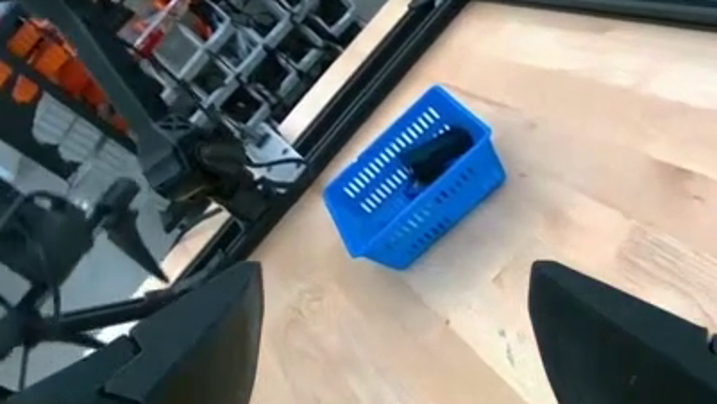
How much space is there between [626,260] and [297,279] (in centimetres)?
33.6

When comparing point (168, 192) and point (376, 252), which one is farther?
point (168, 192)

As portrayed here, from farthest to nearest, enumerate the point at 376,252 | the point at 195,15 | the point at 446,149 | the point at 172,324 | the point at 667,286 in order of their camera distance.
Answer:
the point at 195,15
the point at 446,149
the point at 376,252
the point at 667,286
the point at 172,324

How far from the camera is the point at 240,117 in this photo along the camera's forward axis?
228.8cm

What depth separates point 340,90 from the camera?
74.8 cm

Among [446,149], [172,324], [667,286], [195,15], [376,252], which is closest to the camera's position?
[172,324]

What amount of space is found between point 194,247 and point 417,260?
386 mm

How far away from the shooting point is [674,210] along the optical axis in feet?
1.258

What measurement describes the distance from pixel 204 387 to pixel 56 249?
1.414ft

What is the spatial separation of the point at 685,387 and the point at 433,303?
0.414 m

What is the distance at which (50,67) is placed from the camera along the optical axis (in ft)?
7.614

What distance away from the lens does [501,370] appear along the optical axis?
0.401 metres

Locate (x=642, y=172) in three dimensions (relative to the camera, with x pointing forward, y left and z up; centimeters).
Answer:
(41.5, -20.1, 2.1)

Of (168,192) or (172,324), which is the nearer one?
(172,324)

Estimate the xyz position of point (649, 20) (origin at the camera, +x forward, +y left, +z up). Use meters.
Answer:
(0.492, -0.247, 0.154)

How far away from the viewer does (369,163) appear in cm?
56.6

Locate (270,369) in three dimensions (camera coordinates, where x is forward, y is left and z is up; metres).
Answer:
(0.560, 0.085, -0.161)

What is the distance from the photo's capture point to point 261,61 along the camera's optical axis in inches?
87.73

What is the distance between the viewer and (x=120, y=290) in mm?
2886

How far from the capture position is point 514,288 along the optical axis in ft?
1.421

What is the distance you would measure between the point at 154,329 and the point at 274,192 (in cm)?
63.2

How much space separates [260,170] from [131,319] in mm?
237

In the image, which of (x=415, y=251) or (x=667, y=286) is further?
(x=415, y=251)
